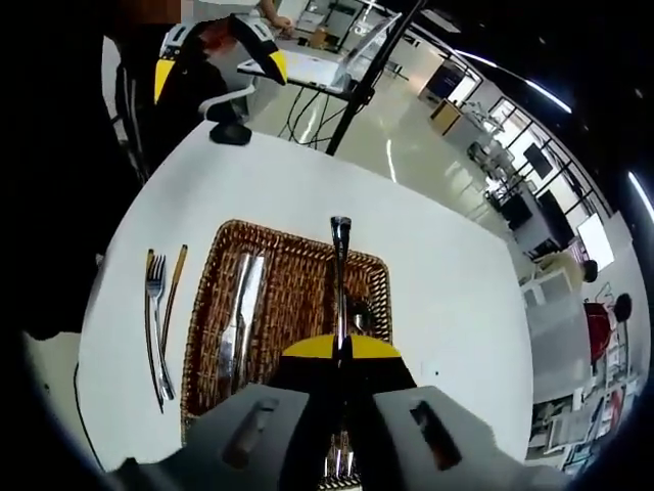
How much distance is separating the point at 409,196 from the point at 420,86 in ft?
21.666

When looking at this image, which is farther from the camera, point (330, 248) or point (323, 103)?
point (323, 103)

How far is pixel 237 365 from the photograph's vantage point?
21.2 centimetres

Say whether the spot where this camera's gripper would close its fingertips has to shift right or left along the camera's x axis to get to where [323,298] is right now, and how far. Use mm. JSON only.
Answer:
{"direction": "left", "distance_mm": 34}

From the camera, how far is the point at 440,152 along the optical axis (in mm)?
3412

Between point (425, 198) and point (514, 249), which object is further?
point (514, 249)

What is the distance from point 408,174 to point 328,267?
2.422m

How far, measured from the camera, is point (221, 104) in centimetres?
61.8

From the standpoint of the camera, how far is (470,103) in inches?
152.15

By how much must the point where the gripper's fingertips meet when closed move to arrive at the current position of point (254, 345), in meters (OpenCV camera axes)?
(-0.119, 0.081, 0.109)

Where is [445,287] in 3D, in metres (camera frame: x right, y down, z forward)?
(0.237, 0.110, 0.433)

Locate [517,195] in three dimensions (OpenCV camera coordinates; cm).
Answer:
(340.1, -81.6, 300.6)

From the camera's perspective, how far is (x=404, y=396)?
0.184 ft

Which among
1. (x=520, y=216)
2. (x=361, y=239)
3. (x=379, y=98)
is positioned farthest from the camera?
(x=379, y=98)

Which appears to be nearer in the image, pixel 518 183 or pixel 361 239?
pixel 361 239

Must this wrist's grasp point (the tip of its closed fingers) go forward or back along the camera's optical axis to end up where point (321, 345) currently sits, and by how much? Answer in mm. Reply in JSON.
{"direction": "back", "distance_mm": 30}

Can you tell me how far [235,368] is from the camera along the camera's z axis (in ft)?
0.687

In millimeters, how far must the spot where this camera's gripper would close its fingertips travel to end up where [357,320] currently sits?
188

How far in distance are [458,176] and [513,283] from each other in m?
3.185

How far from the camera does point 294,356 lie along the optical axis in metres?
0.087

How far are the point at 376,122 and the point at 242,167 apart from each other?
126.85 inches

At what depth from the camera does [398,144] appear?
110.92 inches

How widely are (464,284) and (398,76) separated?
696.3 centimetres

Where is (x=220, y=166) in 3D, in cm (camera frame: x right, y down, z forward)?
(-23.6, -14.4, 36.5)

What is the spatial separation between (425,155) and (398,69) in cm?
413.9

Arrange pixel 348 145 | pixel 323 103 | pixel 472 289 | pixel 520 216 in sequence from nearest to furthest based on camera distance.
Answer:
1. pixel 472 289
2. pixel 348 145
3. pixel 323 103
4. pixel 520 216

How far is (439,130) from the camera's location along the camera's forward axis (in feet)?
13.196
